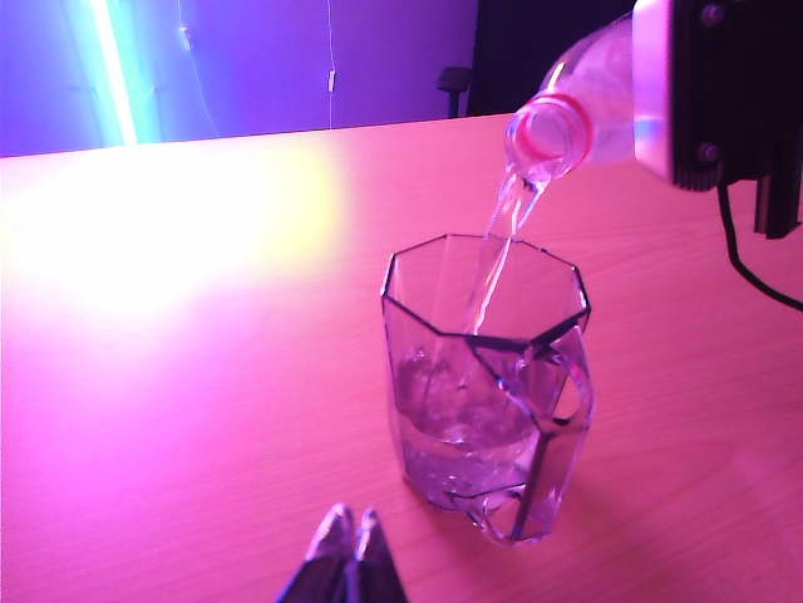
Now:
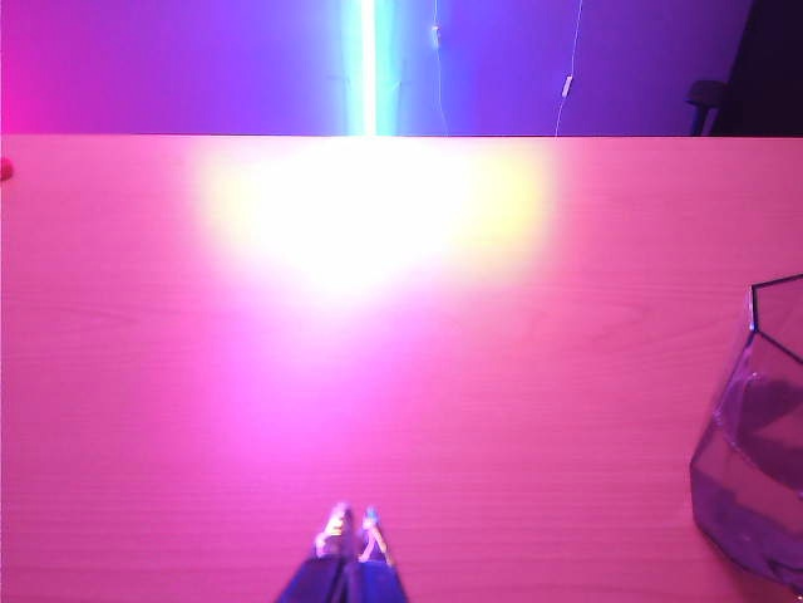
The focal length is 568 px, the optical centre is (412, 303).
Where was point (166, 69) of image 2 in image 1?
out of view
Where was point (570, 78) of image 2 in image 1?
[333, 73]
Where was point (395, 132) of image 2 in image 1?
[160, 139]
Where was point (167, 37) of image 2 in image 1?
out of view
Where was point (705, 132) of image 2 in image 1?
[462, 113]
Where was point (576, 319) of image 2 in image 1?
[307, 310]
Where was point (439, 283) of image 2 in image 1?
[166, 298]
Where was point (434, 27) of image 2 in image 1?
[182, 27]
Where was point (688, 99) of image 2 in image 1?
[439, 86]
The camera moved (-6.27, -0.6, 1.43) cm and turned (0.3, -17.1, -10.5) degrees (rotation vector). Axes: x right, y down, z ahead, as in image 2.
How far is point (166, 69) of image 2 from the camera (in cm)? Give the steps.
In image 1: out of view, so can't triangulate
Depth by eye ~ 164.4 cm
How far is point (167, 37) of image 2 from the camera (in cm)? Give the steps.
In image 1: out of view, so can't triangulate
Depth by eye ~ 159.6 cm
